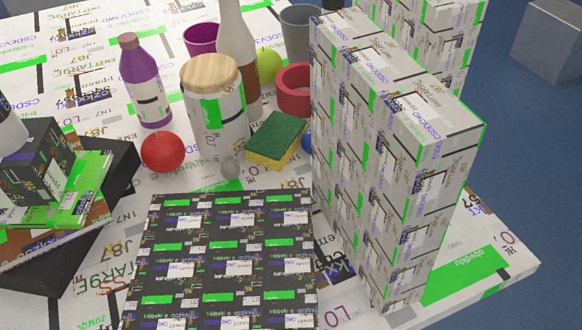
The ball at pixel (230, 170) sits 0.629 metres from the camera.
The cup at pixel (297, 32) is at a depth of 0.772 metres.
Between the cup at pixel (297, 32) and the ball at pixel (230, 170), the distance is 0.301 metres.
